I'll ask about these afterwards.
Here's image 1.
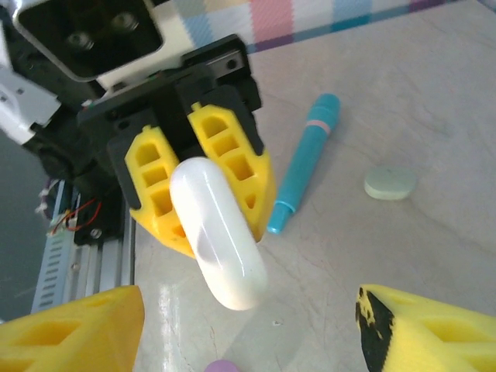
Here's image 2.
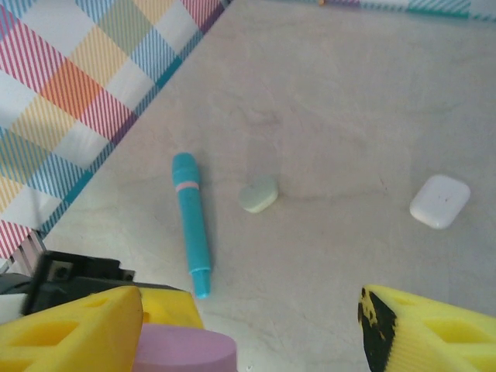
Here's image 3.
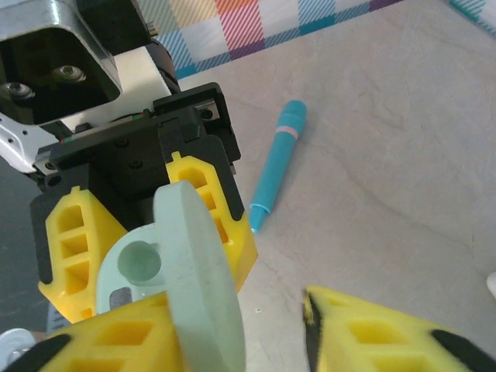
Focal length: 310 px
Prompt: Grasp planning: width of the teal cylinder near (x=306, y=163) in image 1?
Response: Edge to edge, the teal cylinder near (x=306, y=163) in image 1 spans 3 centimeters.

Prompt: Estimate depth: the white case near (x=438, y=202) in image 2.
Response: Along the camera's viewing axis, the white case near (x=438, y=202) in image 2 is 33 centimeters out.

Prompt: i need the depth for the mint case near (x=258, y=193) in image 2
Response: The estimated depth of the mint case near (x=258, y=193) in image 2 from the camera is 43 centimeters.

